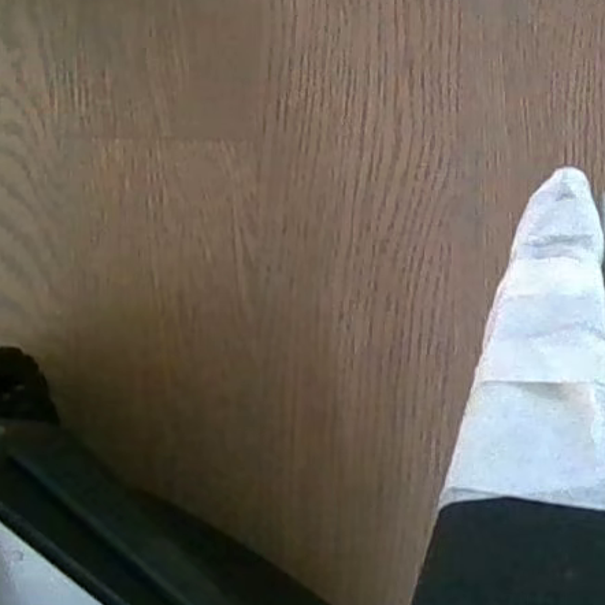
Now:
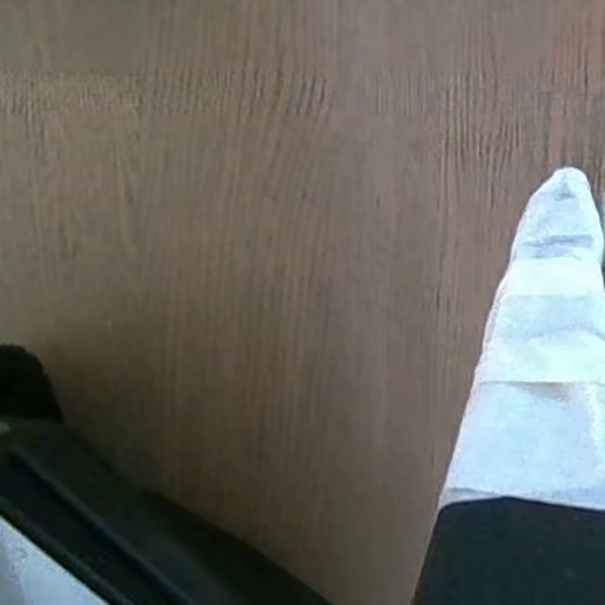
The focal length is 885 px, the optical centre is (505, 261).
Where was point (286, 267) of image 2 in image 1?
[405, 328]
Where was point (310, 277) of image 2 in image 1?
[428, 337]
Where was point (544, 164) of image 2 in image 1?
out of view
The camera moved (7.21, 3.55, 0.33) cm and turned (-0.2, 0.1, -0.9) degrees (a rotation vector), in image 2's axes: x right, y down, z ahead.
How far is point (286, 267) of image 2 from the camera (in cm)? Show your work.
Match in image 1: (405, 328)
Lens distortion: small
Corrected for the turn = (405, 328) rotated by (0.2, -0.1, 0.9) degrees = (402, 323)
Parallax in x = 402 − 286 = 116 px
Pixels from centre = 402 − 505 = -103 px
Depth = (focal length × move right − pixels from centre × move ahead) / parallax = (885 × 7.21 − (-103) × 0.33) / 116 = (6380.85 − (-33.99)) / 116 = 6414.84 / 116 = 55.3 cm
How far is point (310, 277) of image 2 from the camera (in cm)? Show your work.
Match in image 1: (428, 337)
Lens distortion: small
Corrected for the turn = (428, 337) rotated by (0.2, -0.1, 0.9) degrees = (425, 333)
Parallax in x = 425 − 310 = 115 px
Pixels from centre = 425 − 505 = -80 px
Depth = (focal length × move right − pixels from centre × move ahead) / parallax = (885 × 7.21 − (-80) × 0.33) / 115 = (6380.85 − (-26.4)) / 115 = 6407.25 / 115 = 55.7 cm
